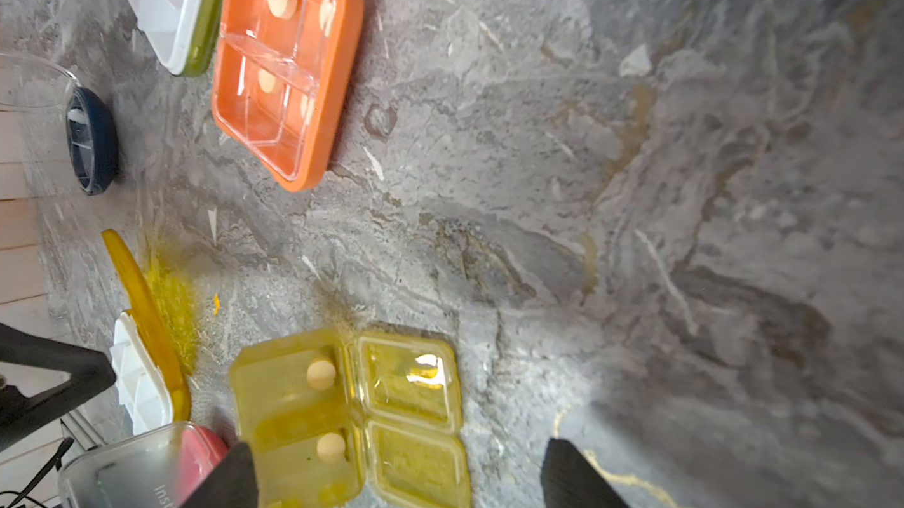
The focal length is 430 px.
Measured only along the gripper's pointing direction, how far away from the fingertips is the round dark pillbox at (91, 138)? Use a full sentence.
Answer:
Along the gripper's pointing direction, the round dark pillbox at (91, 138) lies ahead of the fingertips by 22.8 centimeters.
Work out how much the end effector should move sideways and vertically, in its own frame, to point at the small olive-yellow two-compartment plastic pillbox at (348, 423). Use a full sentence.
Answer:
Move the gripper 2.2 centimeters to the left and 4.6 centimeters down.
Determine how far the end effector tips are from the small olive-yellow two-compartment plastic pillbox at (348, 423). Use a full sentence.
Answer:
The distance separating the small olive-yellow two-compartment plastic pillbox at (348, 423) from the fingertips is 7.1 centimeters.
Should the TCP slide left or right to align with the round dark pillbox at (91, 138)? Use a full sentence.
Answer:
With respect to the fingers, the round dark pillbox at (91, 138) is located on the left.
